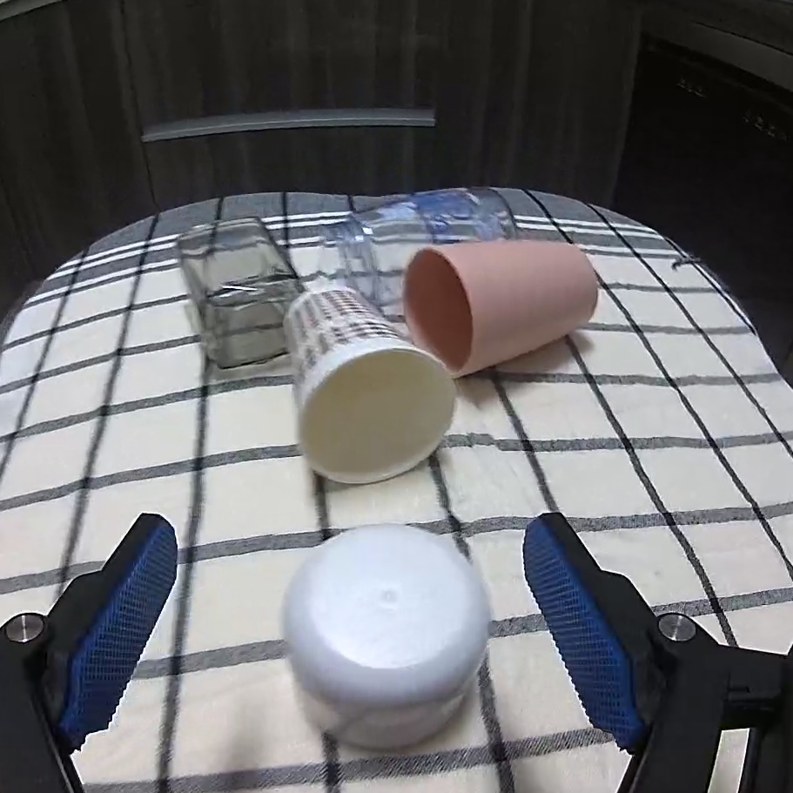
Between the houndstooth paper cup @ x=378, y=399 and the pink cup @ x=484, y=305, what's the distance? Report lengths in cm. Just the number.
8.0
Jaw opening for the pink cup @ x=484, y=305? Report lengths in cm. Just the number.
6.5
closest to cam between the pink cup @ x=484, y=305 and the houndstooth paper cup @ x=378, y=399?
houndstooth paper cup
